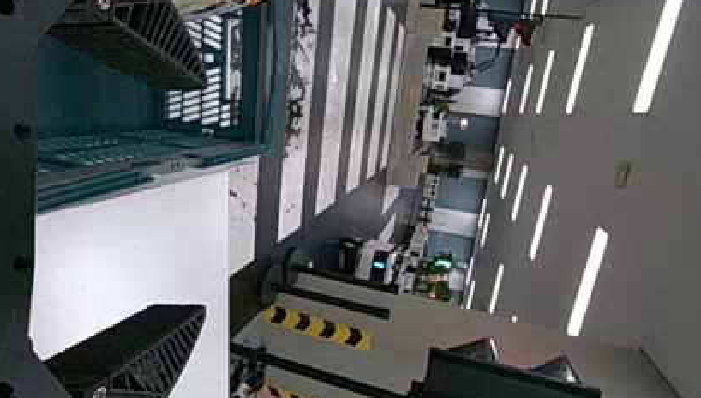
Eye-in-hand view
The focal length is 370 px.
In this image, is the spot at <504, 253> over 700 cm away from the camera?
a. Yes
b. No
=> a
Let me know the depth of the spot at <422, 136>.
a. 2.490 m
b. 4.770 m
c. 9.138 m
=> c
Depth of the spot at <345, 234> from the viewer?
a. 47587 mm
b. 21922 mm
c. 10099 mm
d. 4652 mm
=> d
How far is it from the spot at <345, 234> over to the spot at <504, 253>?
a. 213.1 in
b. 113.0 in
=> a
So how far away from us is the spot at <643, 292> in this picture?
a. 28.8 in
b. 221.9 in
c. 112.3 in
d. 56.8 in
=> c
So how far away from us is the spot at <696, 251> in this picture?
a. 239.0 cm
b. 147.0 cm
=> a
